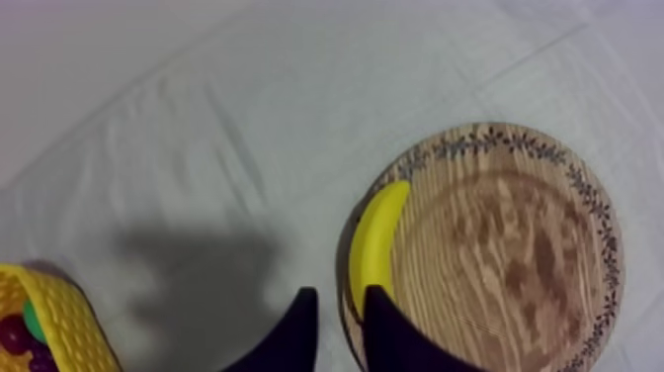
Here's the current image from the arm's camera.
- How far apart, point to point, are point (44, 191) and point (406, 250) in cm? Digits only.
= 45.7
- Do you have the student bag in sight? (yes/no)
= no
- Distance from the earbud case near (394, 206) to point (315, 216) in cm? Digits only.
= not visible
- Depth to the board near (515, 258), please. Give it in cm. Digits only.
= 35.2
